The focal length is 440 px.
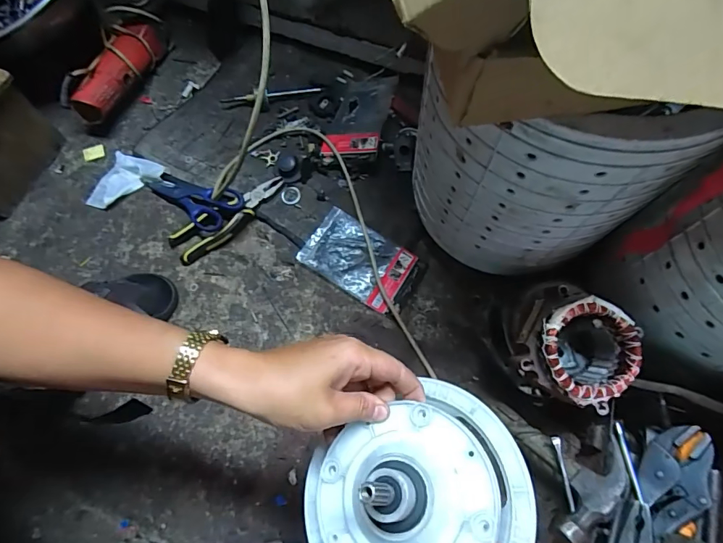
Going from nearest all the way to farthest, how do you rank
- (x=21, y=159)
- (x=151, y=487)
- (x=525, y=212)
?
1. (x=525, y=212)
2. (x=151, y=487)
3. (x=21, y=159)

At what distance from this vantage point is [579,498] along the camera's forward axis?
0.42m

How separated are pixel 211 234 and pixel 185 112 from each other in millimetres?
256

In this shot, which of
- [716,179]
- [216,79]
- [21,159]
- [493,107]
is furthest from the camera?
[216,79]

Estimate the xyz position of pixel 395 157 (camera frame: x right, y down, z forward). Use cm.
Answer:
(5.5, -18.0, 68.5)

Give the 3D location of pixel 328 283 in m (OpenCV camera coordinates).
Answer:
(-0.049, 0.018, 0.654)

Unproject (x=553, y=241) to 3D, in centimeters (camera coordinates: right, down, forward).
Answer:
(20.7, -3.2, 46.9)

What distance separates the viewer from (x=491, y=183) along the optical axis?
402mm

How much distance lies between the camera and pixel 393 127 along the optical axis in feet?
2.35

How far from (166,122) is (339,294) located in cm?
44.5

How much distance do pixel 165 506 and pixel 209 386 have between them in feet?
1.26

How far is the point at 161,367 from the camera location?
0.937ft

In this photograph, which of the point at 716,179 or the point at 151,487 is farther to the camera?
the point at 151,487

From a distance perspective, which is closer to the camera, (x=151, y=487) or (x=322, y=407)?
(x=322, y=407)

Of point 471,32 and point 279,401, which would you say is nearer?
point 471,32

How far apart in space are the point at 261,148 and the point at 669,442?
2.234 ft

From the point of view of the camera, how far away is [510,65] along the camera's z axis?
0.778ft

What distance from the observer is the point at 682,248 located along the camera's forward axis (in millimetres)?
404

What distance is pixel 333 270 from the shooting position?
64.9cm

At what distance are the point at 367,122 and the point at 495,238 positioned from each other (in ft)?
1.07

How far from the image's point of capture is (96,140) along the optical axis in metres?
0.77

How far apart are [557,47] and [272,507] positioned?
56.0cm

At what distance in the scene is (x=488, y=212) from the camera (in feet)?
1.48
